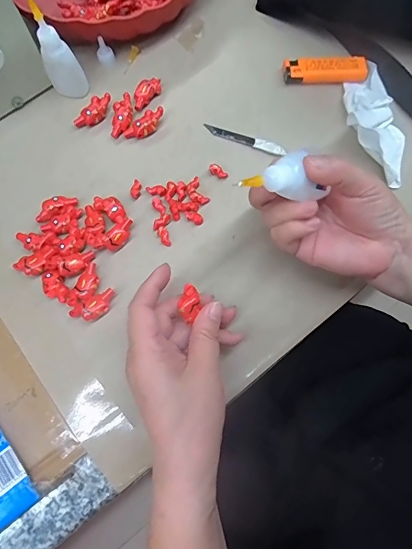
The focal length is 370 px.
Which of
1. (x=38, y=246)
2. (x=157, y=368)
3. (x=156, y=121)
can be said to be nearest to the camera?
(x=157, y=368)

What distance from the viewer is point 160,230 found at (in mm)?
329

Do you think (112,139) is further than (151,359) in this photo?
Yes

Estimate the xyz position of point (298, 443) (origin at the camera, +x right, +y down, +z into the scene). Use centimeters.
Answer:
(7.8, 14.3, 31.7)

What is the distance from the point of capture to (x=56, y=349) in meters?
0.306

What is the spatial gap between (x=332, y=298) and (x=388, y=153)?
0.136 metres

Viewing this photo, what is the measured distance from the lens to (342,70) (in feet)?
1.195

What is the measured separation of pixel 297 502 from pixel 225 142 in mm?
304

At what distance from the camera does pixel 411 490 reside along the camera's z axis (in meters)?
0.193

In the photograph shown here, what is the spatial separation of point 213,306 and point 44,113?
267mm

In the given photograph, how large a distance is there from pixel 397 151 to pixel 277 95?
12.6cm

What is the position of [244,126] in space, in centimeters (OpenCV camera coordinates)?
(3.7, -14.3, 36.2)

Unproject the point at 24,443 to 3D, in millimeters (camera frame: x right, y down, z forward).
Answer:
(-138, 129, 284)

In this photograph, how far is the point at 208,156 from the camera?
0.351 m

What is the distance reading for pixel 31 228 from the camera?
0.332 meters

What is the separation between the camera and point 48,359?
30.3 centimetres

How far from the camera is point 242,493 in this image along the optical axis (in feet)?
0.984

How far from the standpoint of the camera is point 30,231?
0.331 meters

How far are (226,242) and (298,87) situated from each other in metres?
0.176

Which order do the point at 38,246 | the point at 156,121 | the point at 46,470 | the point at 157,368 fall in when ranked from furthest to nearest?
the point at 156,121
the point at 38,246
the point at 46,470
the point at 157,368

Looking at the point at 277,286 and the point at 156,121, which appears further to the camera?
the point at 156,121

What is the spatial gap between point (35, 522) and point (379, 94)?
0.463 meters

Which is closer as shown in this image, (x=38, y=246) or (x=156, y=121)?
(x=38, y=246)
